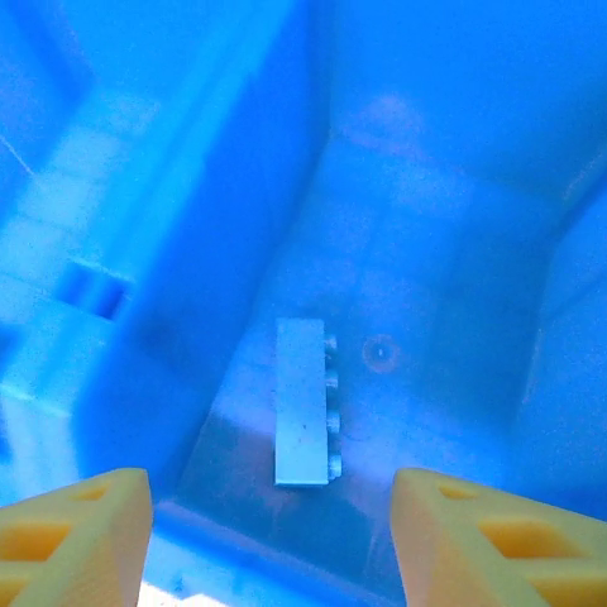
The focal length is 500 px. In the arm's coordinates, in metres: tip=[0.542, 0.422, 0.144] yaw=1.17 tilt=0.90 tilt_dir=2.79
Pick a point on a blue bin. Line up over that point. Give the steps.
Blue bin: at (410, 170)
Going straight down, the gripper lands at: (289, 518)
Offset right in the image ≈ 0.069 m
Offset up in the image ≈ 0.167 m
Image right, in the arm's axes = (cos(yaw), sin(yaw)) = (cos(1.17), sin(1.17)) = (0.390, 0.921)
Image up, in the arm's axes = (-sin(yaw), cos(yaw)) = (-0.921, 0.390)
Move = offset right × image right + offset up × image up = 0.069 × (0.390, 0.921) + 0.167 × (-0.921, 0.390) = (-0.127, 0.129) m
New position = tip + move = (0.542, 0.422) + (-0.127, 0.129) = (0.415, 0.551) m
Distance to move = √((-0.127)² + 0.129²) = 0.181 m
Already lined up (within 0.02 m)? 0.181 ≥ 0.02, so no
